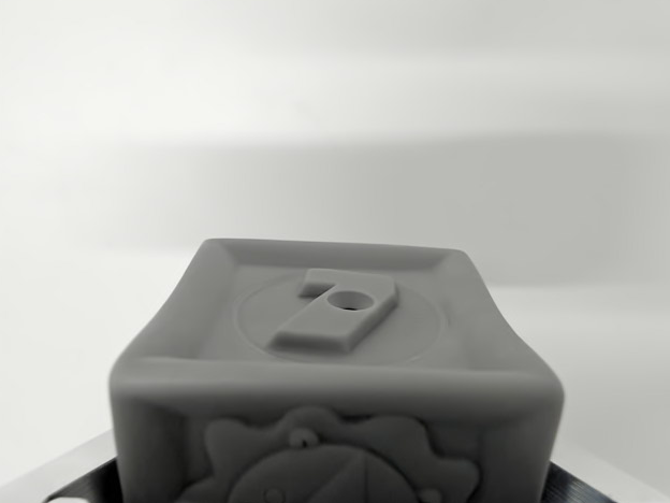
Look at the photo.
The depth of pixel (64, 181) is 8.5 in.
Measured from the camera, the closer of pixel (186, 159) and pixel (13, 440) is pixel (186, 159).
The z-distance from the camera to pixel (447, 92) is 8.0 in.
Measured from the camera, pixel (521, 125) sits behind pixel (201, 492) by 5.1 in.
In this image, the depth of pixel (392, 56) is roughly 7.8 in.
